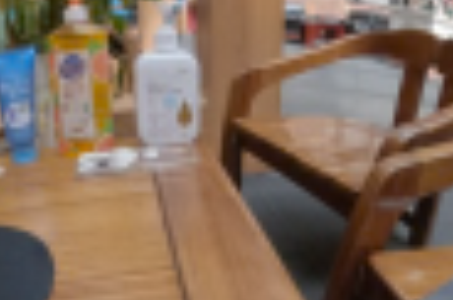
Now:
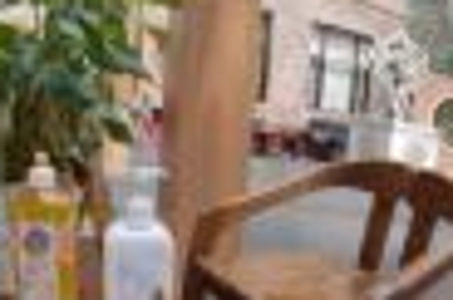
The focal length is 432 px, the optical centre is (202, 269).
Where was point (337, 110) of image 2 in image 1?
[377, 3]
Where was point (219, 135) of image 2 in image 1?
[251, 9]
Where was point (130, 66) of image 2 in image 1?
out of view
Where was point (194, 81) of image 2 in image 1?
out of view
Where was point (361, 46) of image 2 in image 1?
out of view
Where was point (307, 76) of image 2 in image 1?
out of view
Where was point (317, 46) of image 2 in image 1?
out of view
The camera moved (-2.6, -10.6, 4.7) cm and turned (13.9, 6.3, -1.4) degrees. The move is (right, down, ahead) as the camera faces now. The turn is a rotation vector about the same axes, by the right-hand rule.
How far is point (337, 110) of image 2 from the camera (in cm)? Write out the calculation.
Same point in image 1: (377, 3)
Lens distortion: too large to triangulate
Depth ≈ 730.7 cm
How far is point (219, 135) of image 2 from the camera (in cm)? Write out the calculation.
Same point in image 1: (251, 9)
Lens distortion: too large to triangulate
Depth ≈ 157.4 cm
